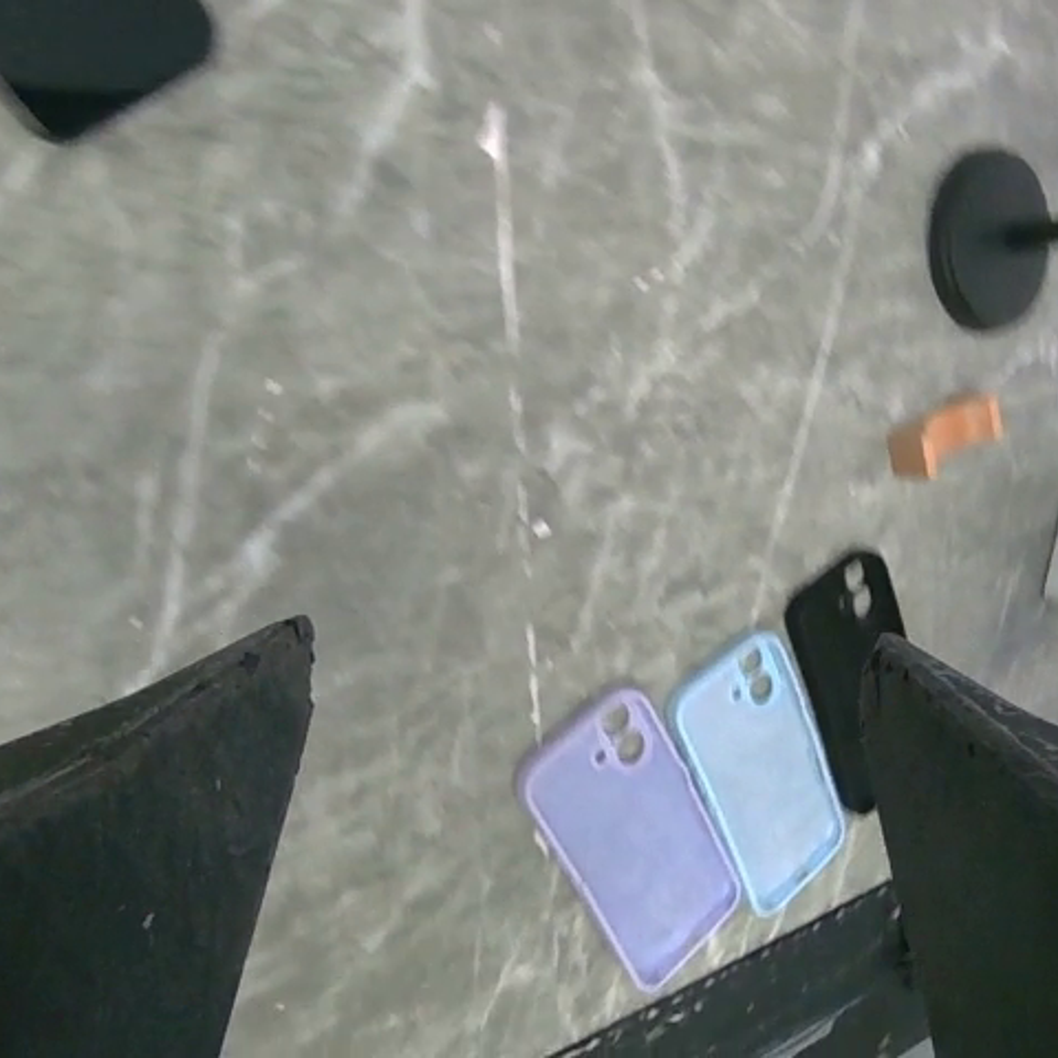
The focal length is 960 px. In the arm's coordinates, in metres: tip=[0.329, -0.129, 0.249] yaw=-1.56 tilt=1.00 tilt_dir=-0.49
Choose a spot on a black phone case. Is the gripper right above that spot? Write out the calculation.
Black phone case: pixel (832, 638)
Going straight down, the gripper lands at: (215, 548)
Gap right in the image ≈ 0.326 m
Gap up in the image ≈ -0.062 m
Image right, in the arm's axes = (cos(yaw), sin(yaw)) = (cos(-1.56), sin(-1.56)) = (0.011, -1.000)
Image up, in the arm's axes = (-sin(yaw), cos(yaw)) = (1.000, 0.011)
Move = gap right × image right + gap up × image up = 0.326 × (0.011, -1.000) + (-0.062) × (1.000, 0.011) = (-0.058, -0.327) m
Goal = tip + move = (0.329, -0.129) + (-0.058, -0.327) = (0.271, -0.456) m
Distance to move = √((-0.058)² + (-0.327)²) = 0.332 m
Lined up (within 0.02 m)? 0.332 ≥ 0.02, so no
